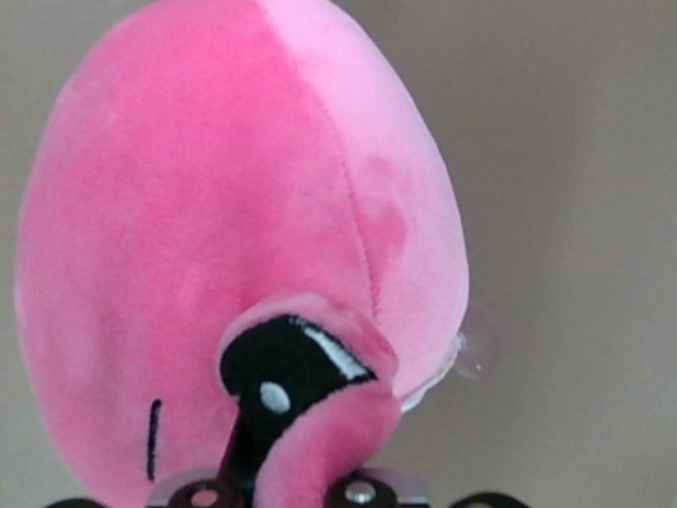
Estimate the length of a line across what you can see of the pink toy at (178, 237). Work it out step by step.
Actual size ≈ 11.2 cm
Edge pixels: (37, 157), (431, 383)
Size in pixels = √((431 − 37)² + (383 − 157)²) = 454 px
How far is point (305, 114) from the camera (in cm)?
16.4
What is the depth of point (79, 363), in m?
0.162
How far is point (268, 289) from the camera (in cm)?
15.2
